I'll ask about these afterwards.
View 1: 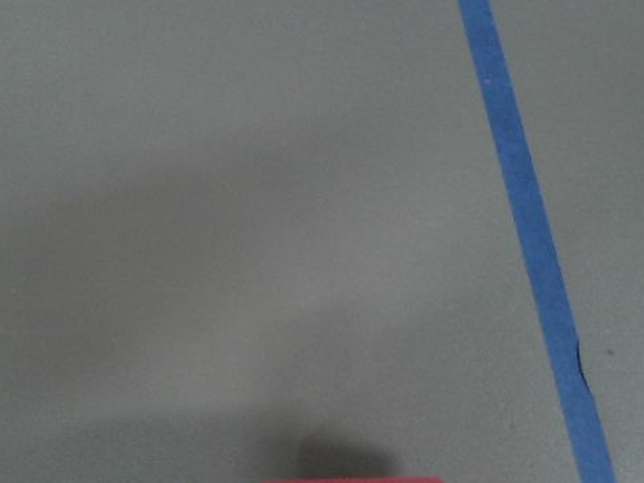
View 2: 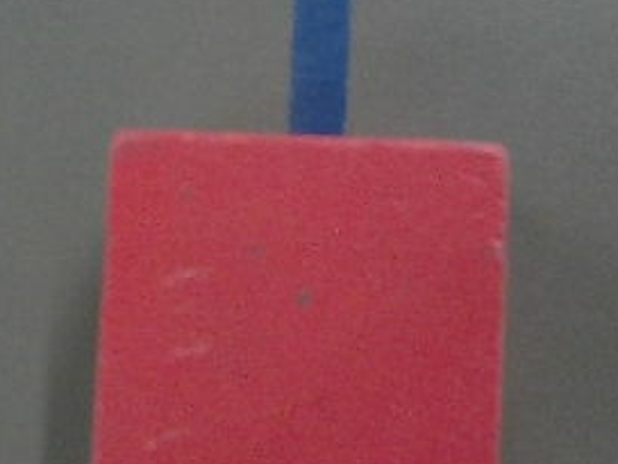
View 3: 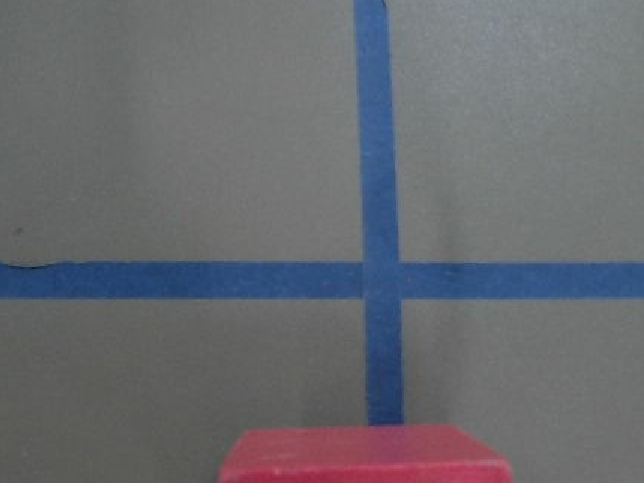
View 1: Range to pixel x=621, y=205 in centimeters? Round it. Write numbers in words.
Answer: twenty centimetres
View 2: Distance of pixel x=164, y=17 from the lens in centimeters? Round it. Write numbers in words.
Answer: eighteen centimetres
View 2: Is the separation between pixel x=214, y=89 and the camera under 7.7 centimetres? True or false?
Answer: false
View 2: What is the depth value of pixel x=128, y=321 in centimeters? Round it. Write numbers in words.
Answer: thirteen centimetres
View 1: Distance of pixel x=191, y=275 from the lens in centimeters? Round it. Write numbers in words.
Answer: twenty centimetres
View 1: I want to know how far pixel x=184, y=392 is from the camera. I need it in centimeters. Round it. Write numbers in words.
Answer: twenty centimetres
